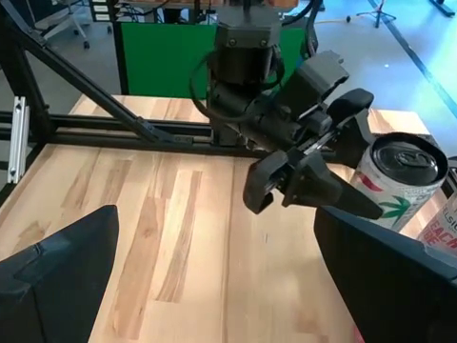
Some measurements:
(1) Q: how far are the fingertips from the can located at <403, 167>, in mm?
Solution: It's 197 mm.
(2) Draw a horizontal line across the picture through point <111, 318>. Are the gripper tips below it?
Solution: No.
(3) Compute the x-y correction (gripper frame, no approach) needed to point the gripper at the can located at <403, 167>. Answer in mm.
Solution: Move the gripper 149 mm to the right and 27 mm down.
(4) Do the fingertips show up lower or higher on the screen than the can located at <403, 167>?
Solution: In the 2D image, the fingertips appear lower than the can located at <403, 167>.
